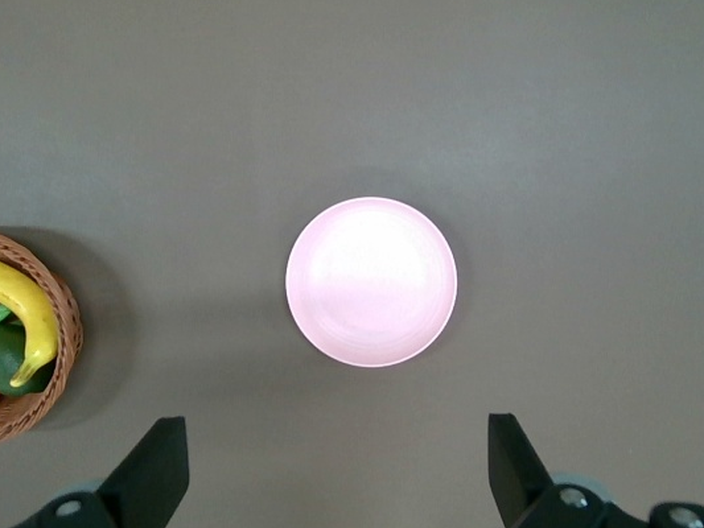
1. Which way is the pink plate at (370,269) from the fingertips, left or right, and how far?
1.3 centimeters to the right.
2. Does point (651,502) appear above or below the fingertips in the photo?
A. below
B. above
A
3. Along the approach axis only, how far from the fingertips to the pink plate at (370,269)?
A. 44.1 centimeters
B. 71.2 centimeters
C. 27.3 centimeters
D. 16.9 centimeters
A
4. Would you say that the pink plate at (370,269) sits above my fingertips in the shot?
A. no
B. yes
B
